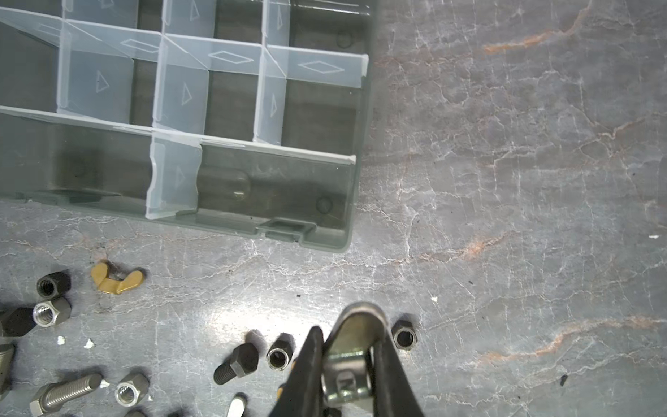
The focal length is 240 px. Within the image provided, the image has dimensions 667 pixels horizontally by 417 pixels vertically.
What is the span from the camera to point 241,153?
0.758 ft

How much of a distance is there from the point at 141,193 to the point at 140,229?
0.034 meters

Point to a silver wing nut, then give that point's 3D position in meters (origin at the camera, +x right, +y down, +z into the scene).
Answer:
(348,361), at (0.005, 0.049, 0.084)

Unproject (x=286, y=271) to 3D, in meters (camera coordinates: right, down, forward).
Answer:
(-0.044, 0.056, 0.240)

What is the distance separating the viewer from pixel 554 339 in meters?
0.222

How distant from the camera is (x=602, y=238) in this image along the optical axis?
211mm

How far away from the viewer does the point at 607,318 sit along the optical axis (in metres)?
0.216

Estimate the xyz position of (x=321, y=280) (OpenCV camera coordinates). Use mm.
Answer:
(-11, 64, 237)

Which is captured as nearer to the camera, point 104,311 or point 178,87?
point 178,87

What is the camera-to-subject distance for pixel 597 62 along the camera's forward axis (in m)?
0.201

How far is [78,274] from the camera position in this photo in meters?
0.260

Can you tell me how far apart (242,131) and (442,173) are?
0.615ft

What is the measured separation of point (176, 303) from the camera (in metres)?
0.253

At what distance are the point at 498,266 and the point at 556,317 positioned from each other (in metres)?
0.071

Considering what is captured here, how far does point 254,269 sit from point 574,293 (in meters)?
0.301

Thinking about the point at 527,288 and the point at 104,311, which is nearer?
the point at 527,288

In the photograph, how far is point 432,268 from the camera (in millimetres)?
227

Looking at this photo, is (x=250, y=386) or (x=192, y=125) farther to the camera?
(x=250, y=386)
